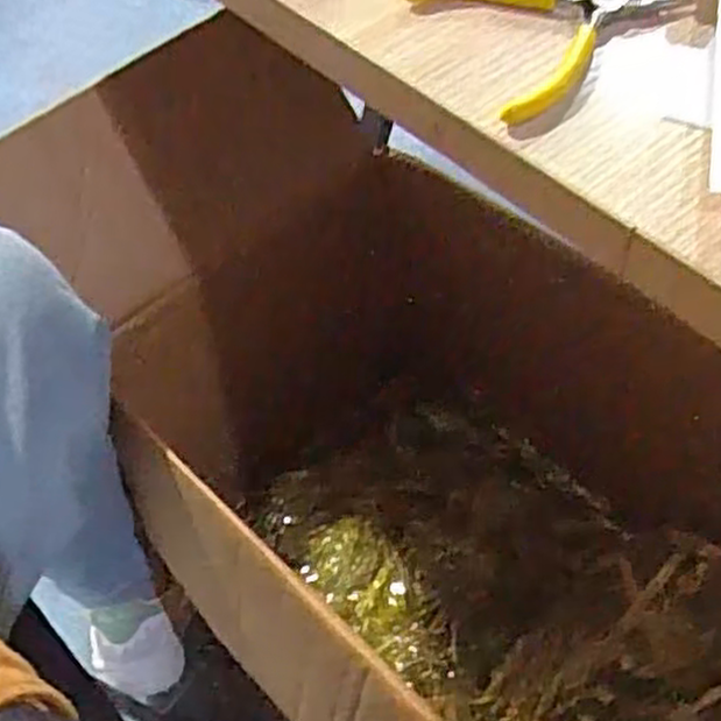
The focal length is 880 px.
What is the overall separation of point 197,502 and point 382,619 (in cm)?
21.4

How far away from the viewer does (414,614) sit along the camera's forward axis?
721 mm

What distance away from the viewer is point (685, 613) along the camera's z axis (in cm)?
73.5

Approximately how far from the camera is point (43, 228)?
656mm

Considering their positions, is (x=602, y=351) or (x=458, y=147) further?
(x=602, y=351)

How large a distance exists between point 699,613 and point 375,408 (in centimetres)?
37.9

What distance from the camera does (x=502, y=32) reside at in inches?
15.08

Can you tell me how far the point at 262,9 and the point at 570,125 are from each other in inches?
6.56

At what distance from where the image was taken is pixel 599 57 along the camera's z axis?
37.0 cm

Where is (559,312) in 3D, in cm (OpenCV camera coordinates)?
(19.1, -4.5, 84.4)

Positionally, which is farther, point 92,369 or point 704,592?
point 704,592

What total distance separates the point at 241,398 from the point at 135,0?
116.0cm

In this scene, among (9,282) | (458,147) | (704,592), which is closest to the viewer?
(458,147)

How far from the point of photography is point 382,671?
51.4cm

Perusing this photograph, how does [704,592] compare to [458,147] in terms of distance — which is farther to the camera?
[704,592]

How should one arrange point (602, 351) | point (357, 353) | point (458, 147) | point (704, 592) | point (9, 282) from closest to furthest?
point (458, 147) < point (9, 282) < point (704, 592) < point (602, 351) < point (357, 353)

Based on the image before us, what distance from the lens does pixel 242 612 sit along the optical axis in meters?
0.62

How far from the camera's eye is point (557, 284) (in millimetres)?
832

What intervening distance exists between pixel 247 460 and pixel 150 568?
0.19m

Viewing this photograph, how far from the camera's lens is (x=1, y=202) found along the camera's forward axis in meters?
0.65

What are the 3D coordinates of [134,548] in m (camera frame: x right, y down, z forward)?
(-0.205, 0.171, 0.787)

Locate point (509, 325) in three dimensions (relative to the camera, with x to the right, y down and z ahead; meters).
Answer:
(0.148, -0.034, 0.873)

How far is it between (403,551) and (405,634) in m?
0.08
